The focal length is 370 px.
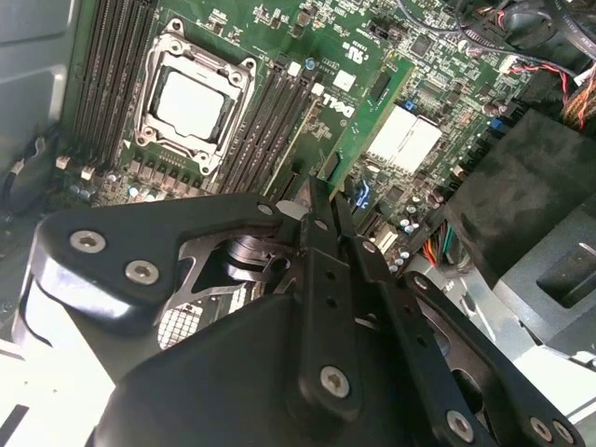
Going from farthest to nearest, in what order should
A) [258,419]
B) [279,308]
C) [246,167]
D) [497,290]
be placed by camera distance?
[246,167]
[497,290]
[279,308]
[258,419]

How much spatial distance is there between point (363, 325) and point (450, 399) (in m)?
0.029

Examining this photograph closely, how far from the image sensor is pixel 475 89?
0.274 meters

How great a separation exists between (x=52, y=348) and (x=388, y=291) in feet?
0.265

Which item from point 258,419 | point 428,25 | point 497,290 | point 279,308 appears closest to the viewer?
point 258,419

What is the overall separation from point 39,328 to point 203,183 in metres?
0.252

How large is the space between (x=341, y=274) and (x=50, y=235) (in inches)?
2.65

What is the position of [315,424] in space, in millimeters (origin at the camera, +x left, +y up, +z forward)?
(-3, -34, 61)

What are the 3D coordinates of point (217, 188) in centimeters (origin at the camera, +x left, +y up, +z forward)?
(6.9, 2.8, 32.3)

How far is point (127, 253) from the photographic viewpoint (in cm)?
7.6

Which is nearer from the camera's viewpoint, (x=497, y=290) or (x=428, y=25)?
(x=497, y=290)

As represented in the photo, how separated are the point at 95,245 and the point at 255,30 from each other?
230mm

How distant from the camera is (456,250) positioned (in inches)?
11.50

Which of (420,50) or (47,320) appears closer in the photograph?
(47,320)

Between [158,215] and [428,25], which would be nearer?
[158,215]

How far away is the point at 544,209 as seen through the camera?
211 mm

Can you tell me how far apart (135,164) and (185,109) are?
0.221 ft

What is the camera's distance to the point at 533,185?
0.735ft

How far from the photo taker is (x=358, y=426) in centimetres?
6.6

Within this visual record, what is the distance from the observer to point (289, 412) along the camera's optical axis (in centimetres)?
6.4

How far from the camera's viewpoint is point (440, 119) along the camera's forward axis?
28.4 cm

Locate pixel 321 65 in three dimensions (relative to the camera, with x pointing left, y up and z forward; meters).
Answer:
(-0.018, 0.113, 0.269)

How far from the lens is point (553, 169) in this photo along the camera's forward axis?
8.51 inches
